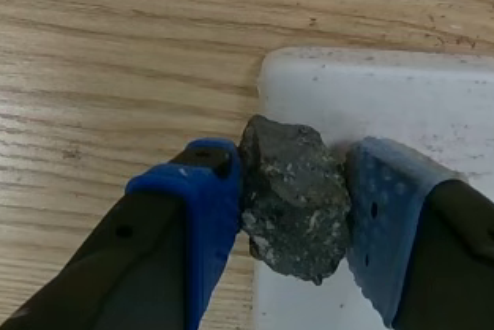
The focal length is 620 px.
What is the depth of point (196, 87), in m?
0.13
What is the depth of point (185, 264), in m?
0.12
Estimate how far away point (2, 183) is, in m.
0.14
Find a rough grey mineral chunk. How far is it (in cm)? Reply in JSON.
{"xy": [294, 198], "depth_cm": 12.8}
